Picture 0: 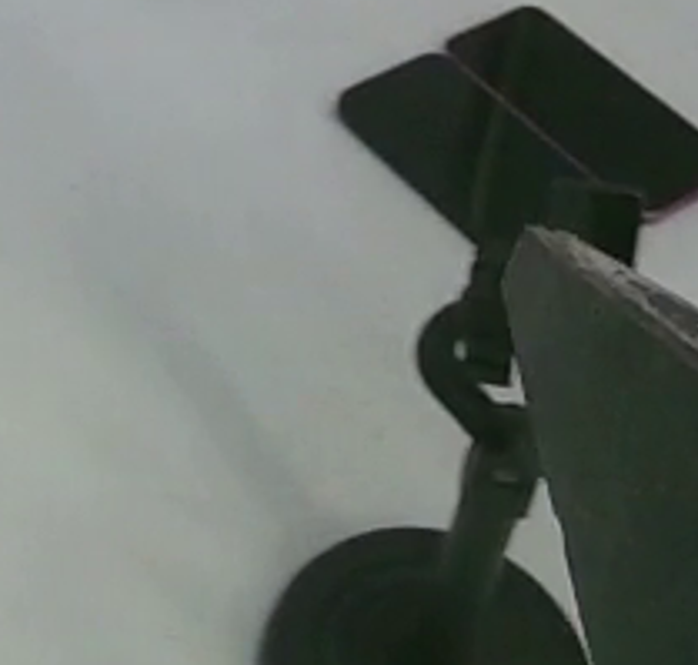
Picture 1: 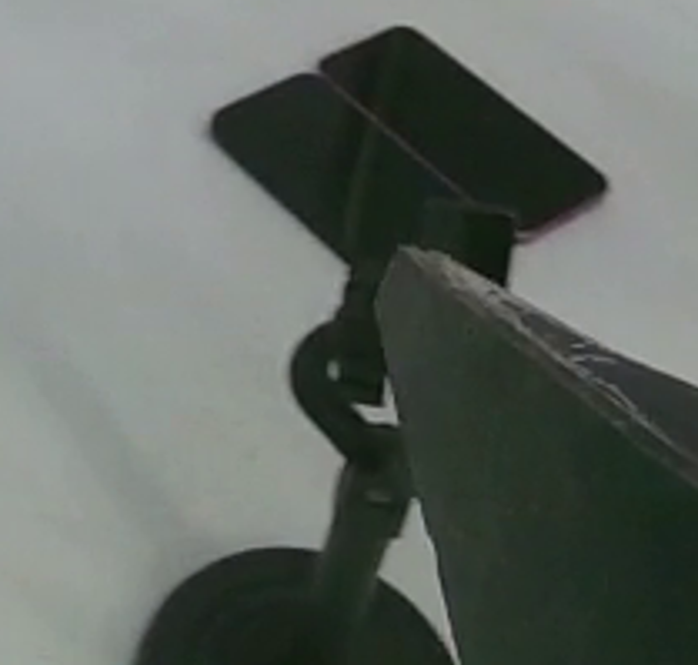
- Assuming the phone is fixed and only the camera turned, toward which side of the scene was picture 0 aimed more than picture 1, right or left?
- left
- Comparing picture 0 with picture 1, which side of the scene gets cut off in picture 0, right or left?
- right
